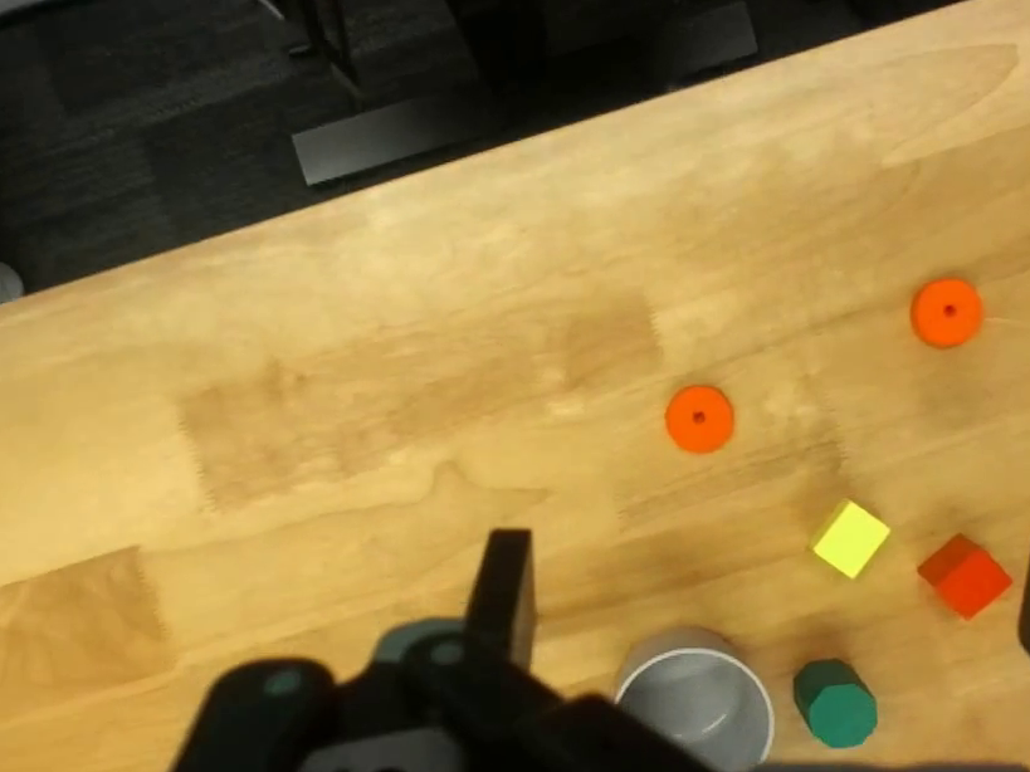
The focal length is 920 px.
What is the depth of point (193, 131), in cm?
119.4
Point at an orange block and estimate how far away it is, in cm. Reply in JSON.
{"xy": [961, 570], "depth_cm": 49.8}
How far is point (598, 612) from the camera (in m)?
0.533
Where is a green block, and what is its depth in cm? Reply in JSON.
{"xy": [833, 695], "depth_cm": 50.1}
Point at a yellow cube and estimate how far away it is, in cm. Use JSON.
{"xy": [855, 532], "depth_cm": 49.9}
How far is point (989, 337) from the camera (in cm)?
51.3
